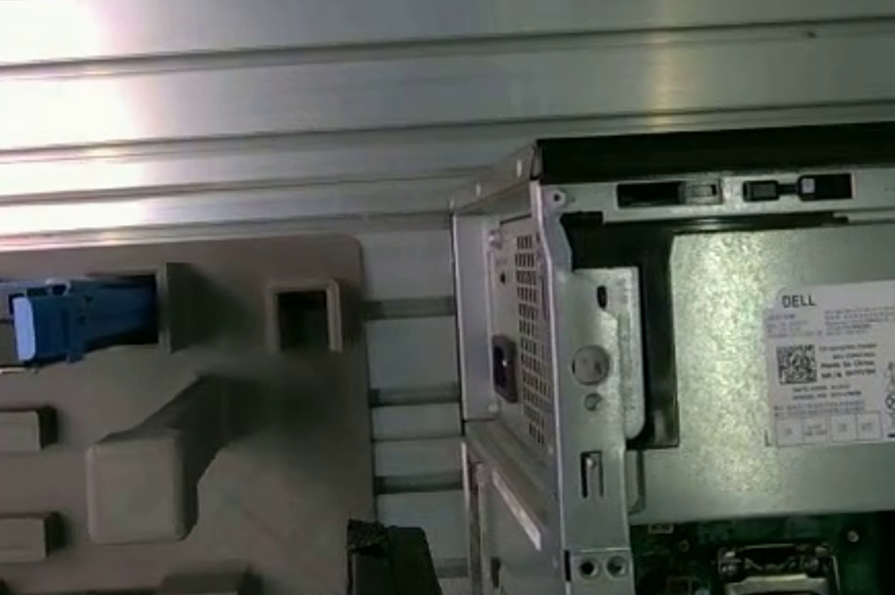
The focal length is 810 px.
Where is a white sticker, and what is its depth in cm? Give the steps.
Location: (879, 362)
Edge pixels: (878, 283), (887, 439)
Size in pixels = √((887 - 878)² + (439 - 283)²) = 156 px
Real size ≈ 4.1 cm
Distance from the camera = focal length × real size / size in pixels = 810 × 4.1 / 156 = 21.3 cm
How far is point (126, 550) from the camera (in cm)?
36.3
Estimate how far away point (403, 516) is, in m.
0.367
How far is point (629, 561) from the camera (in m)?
0.197
